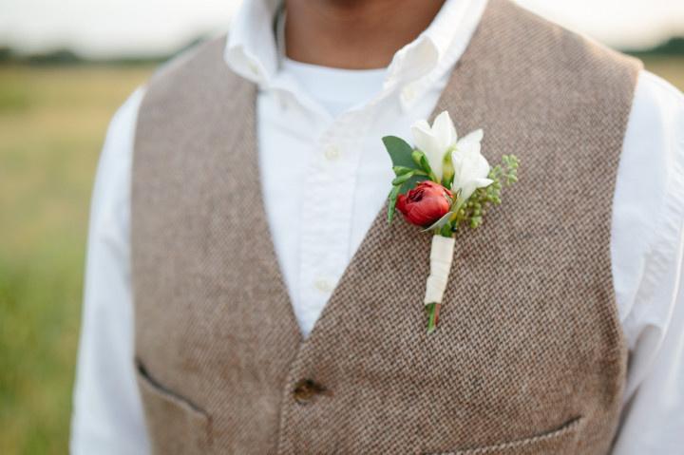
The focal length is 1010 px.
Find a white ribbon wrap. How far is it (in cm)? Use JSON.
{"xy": [439, 268], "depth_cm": 68.7}
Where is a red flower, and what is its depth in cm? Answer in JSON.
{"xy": [425, 203], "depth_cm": 65.0}
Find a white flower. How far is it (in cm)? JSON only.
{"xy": [469, 166], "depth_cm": 66.6}
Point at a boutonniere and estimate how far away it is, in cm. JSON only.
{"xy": [444, 191], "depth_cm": 66.4}
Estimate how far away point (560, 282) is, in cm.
69.0
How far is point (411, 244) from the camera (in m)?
0.705
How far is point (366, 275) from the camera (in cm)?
70.4
